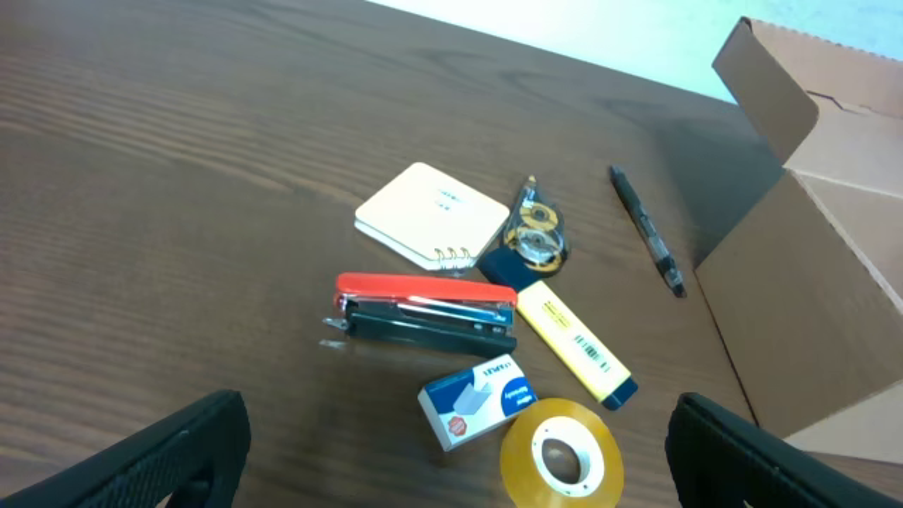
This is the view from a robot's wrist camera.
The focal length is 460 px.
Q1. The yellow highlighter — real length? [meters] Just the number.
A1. 0.11

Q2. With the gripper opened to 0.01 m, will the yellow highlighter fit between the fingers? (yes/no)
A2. No

